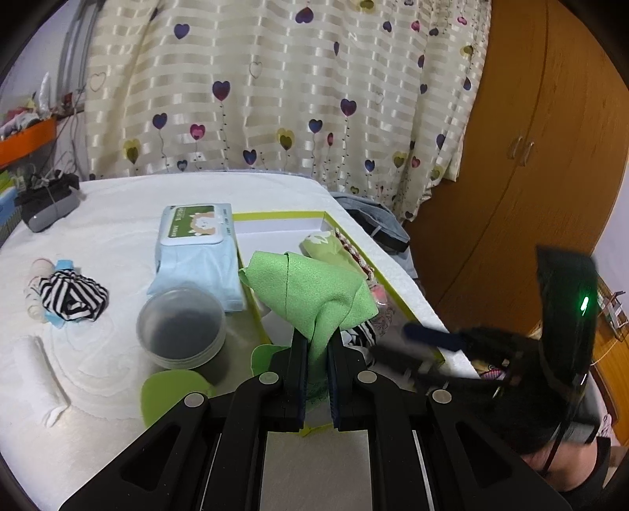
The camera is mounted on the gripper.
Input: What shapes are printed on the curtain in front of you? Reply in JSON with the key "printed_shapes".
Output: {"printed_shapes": "hearts"}
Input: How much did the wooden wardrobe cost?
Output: Can't tell from the photo.
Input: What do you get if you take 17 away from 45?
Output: 28
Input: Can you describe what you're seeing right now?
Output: My black gripper is holding a green cloth over a white-covered table with a wipes pack, a clear round container and a green-edged box, with a curtain and a wooden wardrobe behind.
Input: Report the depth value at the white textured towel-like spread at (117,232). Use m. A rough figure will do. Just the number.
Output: 0.28
